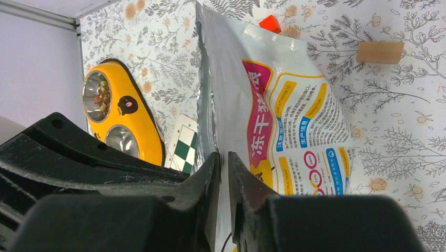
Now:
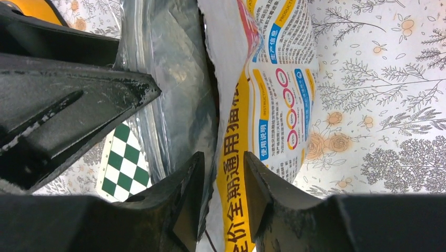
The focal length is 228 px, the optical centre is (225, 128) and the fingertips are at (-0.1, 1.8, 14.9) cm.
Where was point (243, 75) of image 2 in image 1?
[267, 164]
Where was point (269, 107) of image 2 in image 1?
[292, 189]
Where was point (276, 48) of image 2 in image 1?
[307, 133]
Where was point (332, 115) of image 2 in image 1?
[374, 181]
